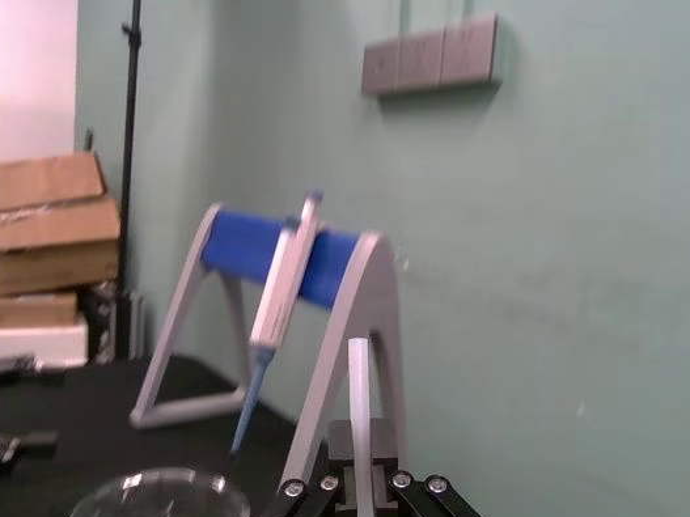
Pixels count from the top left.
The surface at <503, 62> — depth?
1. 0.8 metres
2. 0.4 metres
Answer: 1.
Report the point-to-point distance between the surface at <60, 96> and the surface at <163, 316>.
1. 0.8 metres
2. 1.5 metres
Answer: 2.
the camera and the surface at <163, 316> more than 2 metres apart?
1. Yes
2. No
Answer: 2.
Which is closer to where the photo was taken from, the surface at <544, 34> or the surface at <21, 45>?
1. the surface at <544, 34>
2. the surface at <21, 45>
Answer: 1.
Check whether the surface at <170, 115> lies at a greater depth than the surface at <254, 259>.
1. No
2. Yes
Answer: 2.
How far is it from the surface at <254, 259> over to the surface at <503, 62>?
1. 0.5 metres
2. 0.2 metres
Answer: 1.
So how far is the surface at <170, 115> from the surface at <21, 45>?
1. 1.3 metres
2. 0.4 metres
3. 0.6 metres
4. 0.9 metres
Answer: 1.
